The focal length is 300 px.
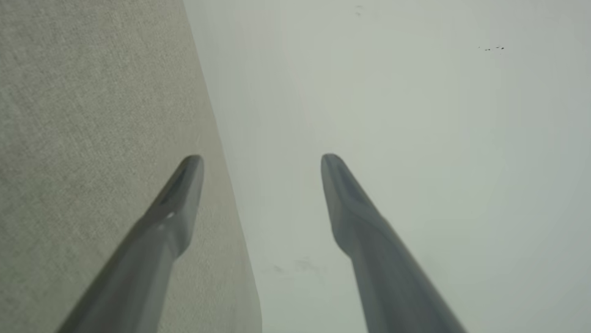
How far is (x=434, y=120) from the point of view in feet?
2.172

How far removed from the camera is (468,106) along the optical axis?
0.641 m

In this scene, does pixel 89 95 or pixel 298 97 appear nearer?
pixel 89 95

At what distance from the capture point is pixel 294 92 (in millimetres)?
631

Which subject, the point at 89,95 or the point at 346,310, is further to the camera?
the point at 346,310

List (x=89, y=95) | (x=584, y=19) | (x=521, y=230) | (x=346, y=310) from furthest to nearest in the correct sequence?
1. (x=346, y=310)
2. (x=521, y=230)
3. (x=584, y=19)
4. (x=89, y=95)

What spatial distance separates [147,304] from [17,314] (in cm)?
12.1

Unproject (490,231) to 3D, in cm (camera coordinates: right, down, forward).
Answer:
(52.3, 17.4, 84.6)

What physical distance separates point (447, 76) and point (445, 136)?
14.2 centimetres

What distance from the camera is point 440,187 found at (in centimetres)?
76.5

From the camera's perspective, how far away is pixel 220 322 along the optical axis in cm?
35.5

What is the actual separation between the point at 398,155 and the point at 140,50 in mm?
619

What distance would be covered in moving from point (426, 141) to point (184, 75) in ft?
1.888

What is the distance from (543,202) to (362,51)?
24.18 inches

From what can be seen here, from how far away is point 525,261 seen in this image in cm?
90.9

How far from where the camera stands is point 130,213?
0.199m

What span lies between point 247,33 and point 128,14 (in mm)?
391

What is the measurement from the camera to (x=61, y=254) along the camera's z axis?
14.8 cm

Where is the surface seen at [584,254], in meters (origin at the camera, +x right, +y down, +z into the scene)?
(0.775, 0.238, 0.836)

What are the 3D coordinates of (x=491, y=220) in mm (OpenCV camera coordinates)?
(511, 139, 820)

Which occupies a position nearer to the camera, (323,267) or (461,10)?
(461,10)

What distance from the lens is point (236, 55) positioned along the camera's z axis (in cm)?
58.7

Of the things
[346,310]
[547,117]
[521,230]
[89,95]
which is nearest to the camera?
[89,95]
